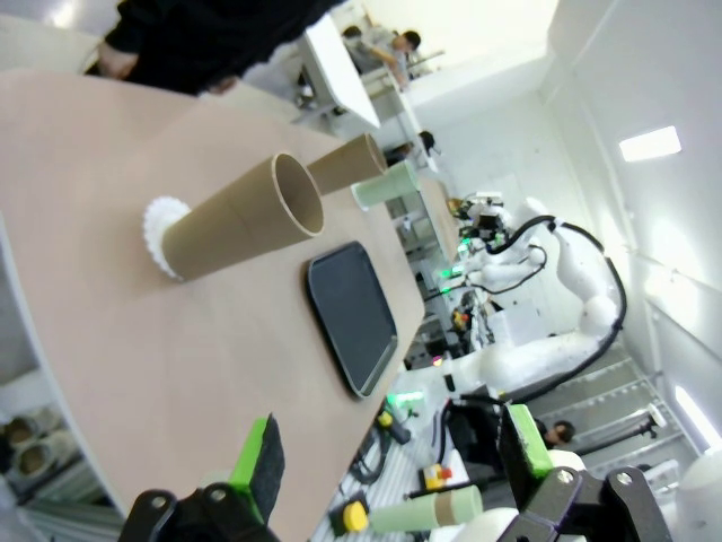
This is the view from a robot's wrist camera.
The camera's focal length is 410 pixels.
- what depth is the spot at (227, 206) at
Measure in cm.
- About 35.5 cm from the camera.
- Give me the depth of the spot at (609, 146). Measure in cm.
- Depth: 362.3 cm.
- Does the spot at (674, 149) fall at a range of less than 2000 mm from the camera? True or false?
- False.
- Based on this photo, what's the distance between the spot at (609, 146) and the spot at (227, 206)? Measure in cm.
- Roughly 444.0 cm in a straight line.
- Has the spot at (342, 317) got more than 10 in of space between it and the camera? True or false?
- True.
